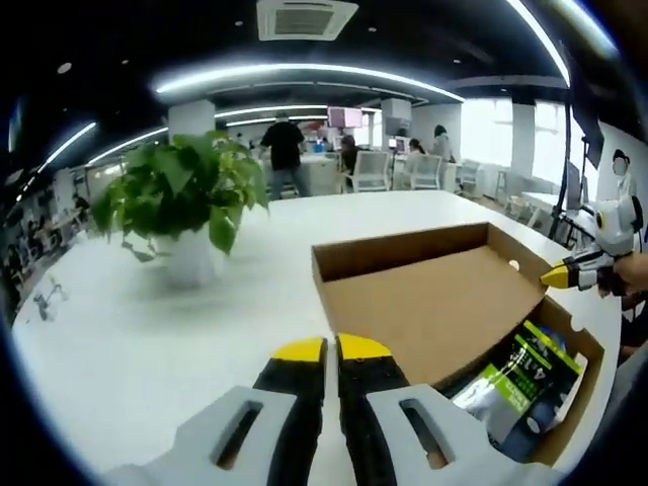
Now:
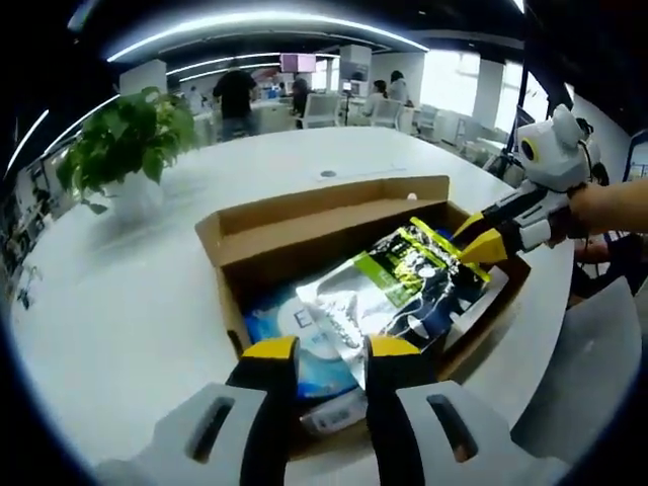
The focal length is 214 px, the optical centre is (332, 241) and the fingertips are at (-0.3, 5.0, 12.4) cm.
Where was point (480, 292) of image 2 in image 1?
[573, 383]
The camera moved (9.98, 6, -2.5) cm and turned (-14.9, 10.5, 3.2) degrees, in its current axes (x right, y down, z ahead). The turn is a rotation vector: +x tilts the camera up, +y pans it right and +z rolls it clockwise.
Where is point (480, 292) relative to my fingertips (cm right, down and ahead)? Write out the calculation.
Same point in image 1: (573, 383)
Lens distortion: too large to triangulate
Depth by eye ≈ 16.5 cm
Right of the camera ≈ 14.2 cm
Down from the camera ≈ 4.9 cm
From the fingertips = (right, down, depth) − fingertips = (14.2, 4.9, 16.5) − (-0.3, 5.0, 12.4) = (14.5, -0.1, 4.1) cm
Would the fingertips close on that exact spot? no
